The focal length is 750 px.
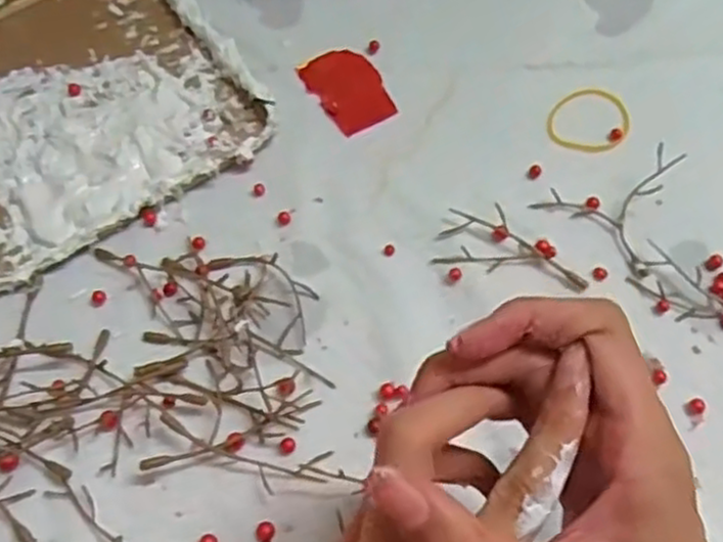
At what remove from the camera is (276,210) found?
423 millimetres

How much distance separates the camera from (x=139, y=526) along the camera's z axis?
344 millimetres

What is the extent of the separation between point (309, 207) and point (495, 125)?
124 mm

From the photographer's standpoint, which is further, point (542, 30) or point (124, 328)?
point (542, 30)

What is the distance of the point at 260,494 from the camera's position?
350 millimetres

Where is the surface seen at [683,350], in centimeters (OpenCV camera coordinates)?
(16.7, 4.1, 38.5)

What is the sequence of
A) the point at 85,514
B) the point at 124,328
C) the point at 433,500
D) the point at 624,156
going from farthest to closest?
the point at 624,156 → the point at 124,328 → the point at 85,514 → the point at 433,500

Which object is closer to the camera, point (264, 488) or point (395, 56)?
point (264, 488)

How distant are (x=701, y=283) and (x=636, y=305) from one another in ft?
0.13

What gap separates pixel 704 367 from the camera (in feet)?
1.25

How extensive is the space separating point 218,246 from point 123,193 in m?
0.06

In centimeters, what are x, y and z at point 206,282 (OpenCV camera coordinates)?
(-8.1, 0.6, 39.6)

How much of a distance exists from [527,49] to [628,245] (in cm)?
15.1

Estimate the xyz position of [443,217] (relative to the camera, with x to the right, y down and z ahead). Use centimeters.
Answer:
(4.6, -3.0, 41.7)

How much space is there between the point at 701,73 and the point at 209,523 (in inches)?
15.41

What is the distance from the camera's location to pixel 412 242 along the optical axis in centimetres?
41.1

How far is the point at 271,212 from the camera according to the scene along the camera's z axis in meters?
0.42

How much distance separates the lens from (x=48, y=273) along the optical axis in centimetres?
40.3

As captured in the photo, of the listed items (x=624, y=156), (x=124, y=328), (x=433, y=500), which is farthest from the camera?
(x=624, y=156)

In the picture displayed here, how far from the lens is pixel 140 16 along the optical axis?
48.3 centimetres

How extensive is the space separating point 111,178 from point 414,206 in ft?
0.56

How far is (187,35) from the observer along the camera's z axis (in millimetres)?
476

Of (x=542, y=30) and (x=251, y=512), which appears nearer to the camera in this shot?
(x=251, y=512)
